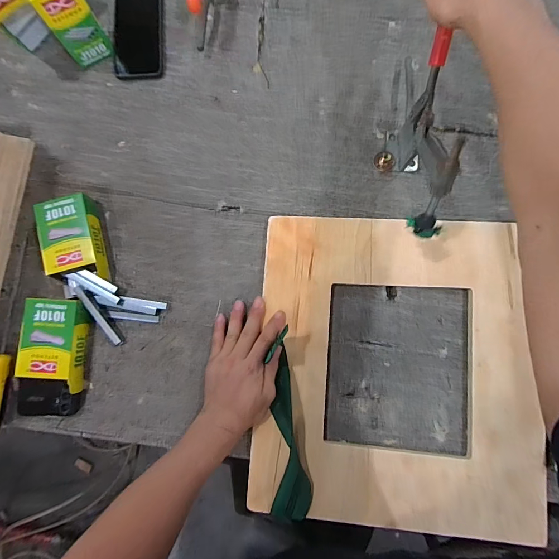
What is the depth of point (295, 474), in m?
0.416
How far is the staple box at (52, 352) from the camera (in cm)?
48.2
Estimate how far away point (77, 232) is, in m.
0.479
